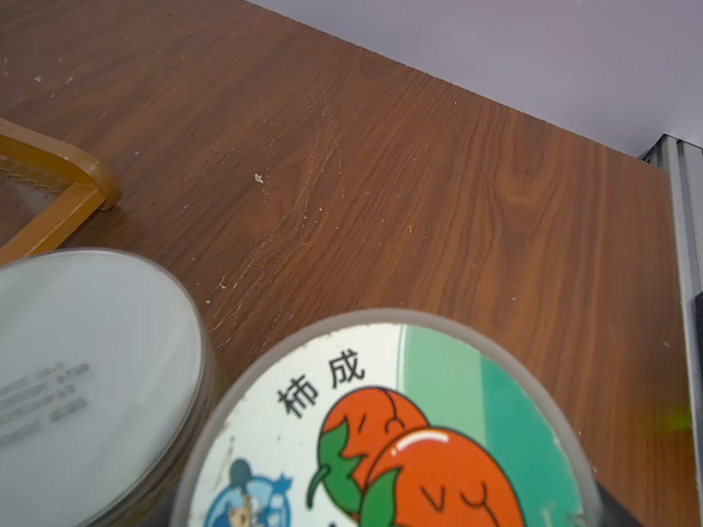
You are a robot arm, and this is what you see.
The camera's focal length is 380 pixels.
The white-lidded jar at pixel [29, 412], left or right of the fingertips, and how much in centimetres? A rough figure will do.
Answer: 10 cm left.
